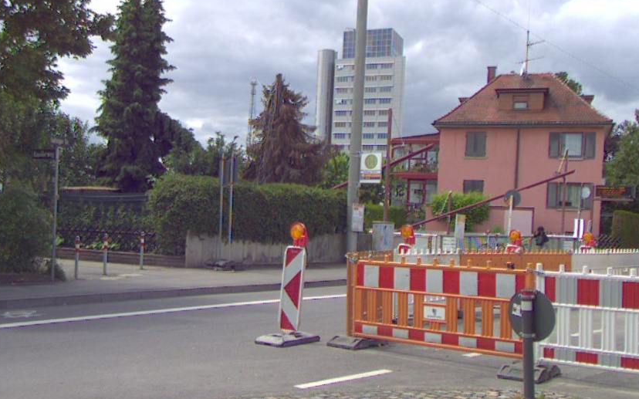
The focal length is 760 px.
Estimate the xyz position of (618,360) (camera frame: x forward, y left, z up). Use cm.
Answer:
(804, -285, -151)

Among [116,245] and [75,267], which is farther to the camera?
[116,245]

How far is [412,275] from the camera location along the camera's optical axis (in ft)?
30.0

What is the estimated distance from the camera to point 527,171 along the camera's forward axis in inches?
1918

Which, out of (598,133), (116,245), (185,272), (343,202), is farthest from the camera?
(598,133)

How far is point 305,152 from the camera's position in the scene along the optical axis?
2715 centimetres

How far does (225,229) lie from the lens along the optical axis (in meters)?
21.4

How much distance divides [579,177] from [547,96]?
538 centimetres

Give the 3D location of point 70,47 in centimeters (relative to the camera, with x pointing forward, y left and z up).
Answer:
(1421, 481, 285)

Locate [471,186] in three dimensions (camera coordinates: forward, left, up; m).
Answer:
(45.60, -8.37, 0.69)

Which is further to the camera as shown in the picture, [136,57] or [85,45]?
[136,57]

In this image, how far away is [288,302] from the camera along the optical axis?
9.68m

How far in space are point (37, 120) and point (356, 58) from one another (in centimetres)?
1032

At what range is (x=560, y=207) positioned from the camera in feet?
158

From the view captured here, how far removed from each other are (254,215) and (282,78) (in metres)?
6.64

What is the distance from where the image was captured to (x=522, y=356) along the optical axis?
6.48m

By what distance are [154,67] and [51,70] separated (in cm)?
1238

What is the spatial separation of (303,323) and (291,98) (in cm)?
1718

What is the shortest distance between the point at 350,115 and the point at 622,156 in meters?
45.4

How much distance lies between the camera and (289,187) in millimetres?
22682

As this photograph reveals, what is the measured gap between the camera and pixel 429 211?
42.8 metres

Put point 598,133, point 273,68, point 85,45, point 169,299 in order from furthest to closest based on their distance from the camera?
1. point 598,133
2. point 273,68
3. point 85,45
4. point 169,299

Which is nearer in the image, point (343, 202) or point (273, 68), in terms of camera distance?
point (343, 202)
